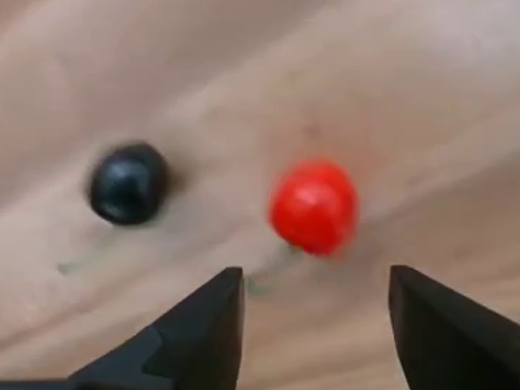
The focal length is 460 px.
After a vertical cut through the gripper's center, which piece, left or right, should I keep to get rid of the dark berry?
right
If a robot sorting these two by position mixed up its rule and ordered them left-to-right instead of right-to-left, which comes first, the dark berry or the red ball?
the dark berry
